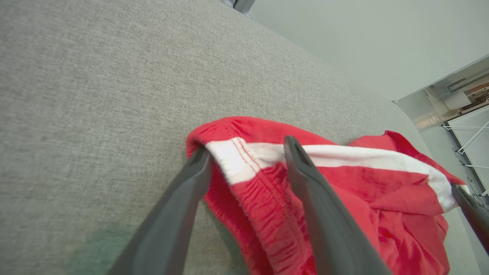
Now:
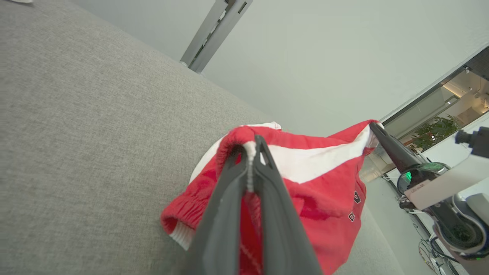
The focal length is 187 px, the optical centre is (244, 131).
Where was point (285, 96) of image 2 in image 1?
[352, 36]
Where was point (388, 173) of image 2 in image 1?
[450, 121]
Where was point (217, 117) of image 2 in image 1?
[292, 89]
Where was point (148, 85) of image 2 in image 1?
[207, 57]
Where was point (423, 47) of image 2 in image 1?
out of view
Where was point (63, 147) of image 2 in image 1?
[126, 188]
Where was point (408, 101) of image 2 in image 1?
out of view
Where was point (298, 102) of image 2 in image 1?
[367, 43]
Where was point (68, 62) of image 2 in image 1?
[102, 41]
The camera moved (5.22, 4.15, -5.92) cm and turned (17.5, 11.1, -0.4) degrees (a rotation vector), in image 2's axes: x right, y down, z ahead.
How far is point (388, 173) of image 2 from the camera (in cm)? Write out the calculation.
Same point in image 1: (450, 121)
Lens distortion: too large to triangulate
Depth ~ 324.4 cm
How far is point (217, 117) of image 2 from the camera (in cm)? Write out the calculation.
Same point in image 1: (292, 89)
Lens distortion: small
Corrected for the turn = (292, 89) rotated by (-17.5, -11.1, 0.4) degrees = (254, 148)
Shift in x = 254 - 217 = 37 px
Pixels from centre = 254 - 244 = 10 px
Depth = (focal length * move right - pixels from centre * move ahead) / shift = (187 * 5.22 - 10 * (-5.92)) / 37 = (976.14 - (-59.2)) / 37 = 1035.34 / 37 = 28.0 cm
